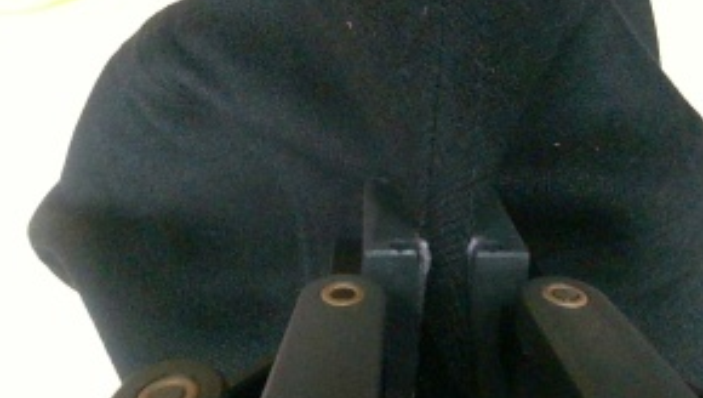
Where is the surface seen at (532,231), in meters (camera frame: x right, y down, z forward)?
(0.048, 0.009, 0.139)

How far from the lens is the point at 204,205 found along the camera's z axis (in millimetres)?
164

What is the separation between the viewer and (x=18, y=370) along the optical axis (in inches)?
10.02

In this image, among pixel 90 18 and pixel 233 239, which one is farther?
pixel 90 18

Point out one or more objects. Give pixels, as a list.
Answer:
- black cap (391, 103)

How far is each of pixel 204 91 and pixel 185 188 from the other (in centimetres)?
3.1

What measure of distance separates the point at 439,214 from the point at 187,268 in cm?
9.9

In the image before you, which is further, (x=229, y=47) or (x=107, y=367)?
(x=107, y=367)

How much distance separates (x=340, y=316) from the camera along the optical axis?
72mm

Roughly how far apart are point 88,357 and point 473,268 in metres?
0.239

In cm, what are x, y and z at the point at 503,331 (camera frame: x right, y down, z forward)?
(2.4, 2.1, 8.2)

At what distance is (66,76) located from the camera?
25.2 centimetres

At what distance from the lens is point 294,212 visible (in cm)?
15.7

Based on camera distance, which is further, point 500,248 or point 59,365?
point 59,365

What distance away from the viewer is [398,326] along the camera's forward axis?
0.085 m

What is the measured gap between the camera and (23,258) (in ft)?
0.830

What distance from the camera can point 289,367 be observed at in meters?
0.062
